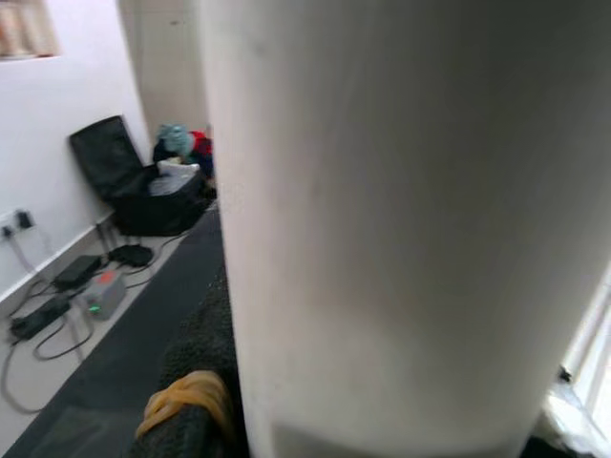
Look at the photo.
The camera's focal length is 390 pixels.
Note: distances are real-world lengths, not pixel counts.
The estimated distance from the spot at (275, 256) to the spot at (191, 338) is 27mm.
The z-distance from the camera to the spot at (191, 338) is 70mm.
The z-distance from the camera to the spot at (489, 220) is 48mm.
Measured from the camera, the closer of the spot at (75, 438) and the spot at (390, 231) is the spot at (390, 231).
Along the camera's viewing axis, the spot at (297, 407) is 63mm out.
